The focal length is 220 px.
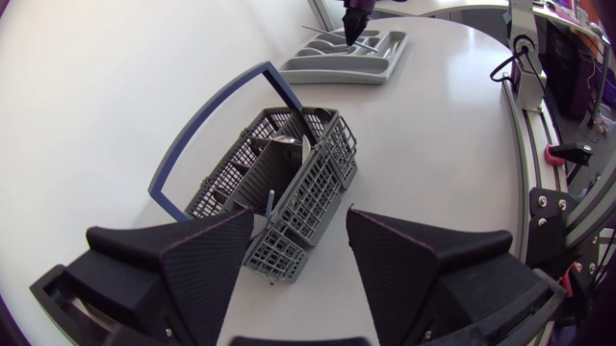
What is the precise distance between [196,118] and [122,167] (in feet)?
1.888

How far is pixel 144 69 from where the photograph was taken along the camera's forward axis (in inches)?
21.58

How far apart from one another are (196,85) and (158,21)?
297 millimetres

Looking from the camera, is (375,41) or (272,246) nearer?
(272,246)

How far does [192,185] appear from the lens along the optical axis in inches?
21.27

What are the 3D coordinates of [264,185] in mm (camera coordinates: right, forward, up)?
(-46, 286, -39)

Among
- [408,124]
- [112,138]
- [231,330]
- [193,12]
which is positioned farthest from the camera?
[193,12]

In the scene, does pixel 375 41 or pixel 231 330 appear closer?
pixel 231 330

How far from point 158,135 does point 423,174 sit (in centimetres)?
75.2

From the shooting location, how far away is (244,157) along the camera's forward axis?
34.5 centimetres

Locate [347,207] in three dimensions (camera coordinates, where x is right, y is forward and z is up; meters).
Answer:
(0.073, 0.312, -0.075)

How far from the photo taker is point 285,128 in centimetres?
30.5

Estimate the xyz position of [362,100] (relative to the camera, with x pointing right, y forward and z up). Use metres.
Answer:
(0.140, 0.458, 0.125)

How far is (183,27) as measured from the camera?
0.616 m

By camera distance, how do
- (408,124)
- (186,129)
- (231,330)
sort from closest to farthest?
(186,129)
(231,330)
(408,124)

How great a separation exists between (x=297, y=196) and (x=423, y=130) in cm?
25.5

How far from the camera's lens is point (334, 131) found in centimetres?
26.5

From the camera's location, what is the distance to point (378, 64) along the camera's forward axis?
0.490 meters

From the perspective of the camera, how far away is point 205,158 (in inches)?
23.74

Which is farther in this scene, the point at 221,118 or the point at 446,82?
the point at 221,118

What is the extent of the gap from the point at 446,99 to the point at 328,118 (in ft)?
0.889

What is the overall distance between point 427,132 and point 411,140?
3.6cm

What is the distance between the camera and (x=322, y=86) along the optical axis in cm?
57.2
